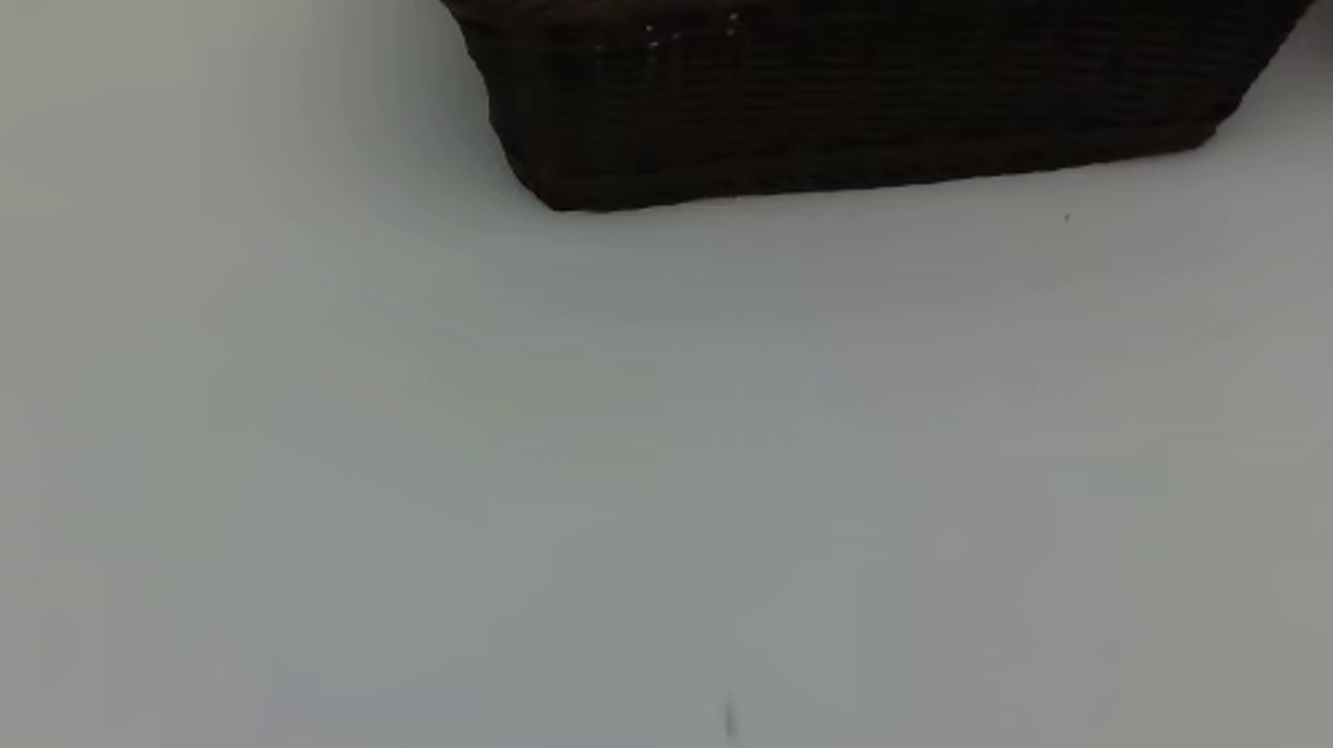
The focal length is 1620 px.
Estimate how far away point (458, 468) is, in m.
0.458
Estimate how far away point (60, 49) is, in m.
0.578
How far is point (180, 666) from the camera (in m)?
0.416
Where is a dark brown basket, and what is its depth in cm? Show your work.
Location: (1091, 33)
Edges: (466, 42), (1280, 42)
Apparent size = 1280 - 466 = 814 px
Actual size ≈ 23.7 cm
Distance = focal length · actual size / apparent size = 1620 · 23.7 / 814 = 47.2 cm
